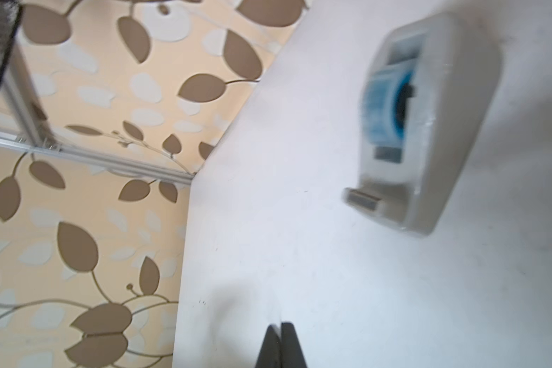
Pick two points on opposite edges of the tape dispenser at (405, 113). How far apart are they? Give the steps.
Real size ≈ 7.2 cm
Endpoints: (361, 95), (475, 141)
Size in the image = √((475 - 361)² + (141 - 95)²) = 123 px
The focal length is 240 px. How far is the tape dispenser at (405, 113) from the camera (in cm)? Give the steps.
Depth = focal length × real size / size in the image = 240 × 7.2 / 123 = 14.0 cm
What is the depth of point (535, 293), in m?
0.111
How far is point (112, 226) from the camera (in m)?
0.729
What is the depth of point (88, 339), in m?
0.632
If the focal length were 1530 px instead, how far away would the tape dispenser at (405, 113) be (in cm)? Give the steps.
Depth = focal length × real size / size in the image = 1530 × 7.2 / 123 = 89.6 cm
